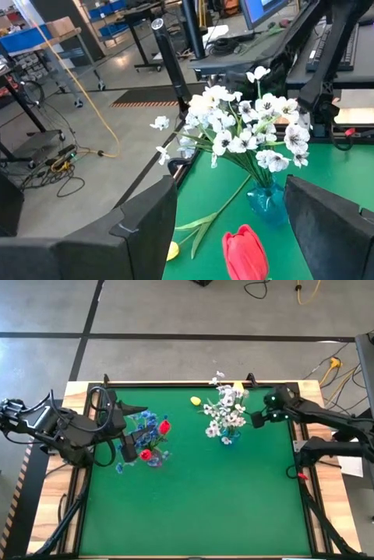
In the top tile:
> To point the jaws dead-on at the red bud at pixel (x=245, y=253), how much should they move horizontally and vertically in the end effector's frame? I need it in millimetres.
Right by 17 millimeters and down by 86 millimeters
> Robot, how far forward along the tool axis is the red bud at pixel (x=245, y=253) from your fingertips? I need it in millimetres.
52 millimeters
